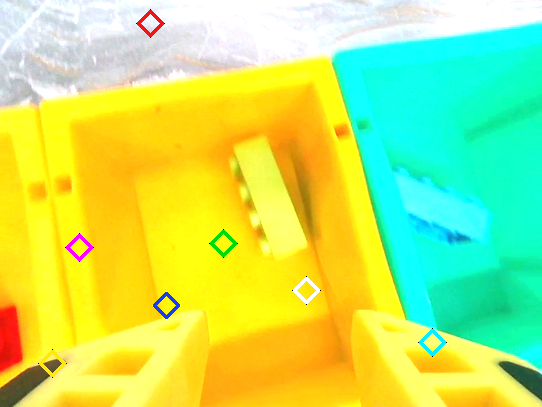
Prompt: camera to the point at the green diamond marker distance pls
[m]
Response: approximately 0.201 m

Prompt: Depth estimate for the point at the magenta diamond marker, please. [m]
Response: approximately 0.121 m

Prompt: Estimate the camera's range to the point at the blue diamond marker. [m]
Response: approximately 0.192 m

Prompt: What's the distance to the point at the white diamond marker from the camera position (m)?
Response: approximately 0.202 m

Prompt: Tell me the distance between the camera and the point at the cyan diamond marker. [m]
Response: approximately 0.070 m

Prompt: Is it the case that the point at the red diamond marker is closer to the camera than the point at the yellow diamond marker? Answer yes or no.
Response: no

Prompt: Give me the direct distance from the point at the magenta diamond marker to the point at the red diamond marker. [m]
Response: approximately 0.167 m

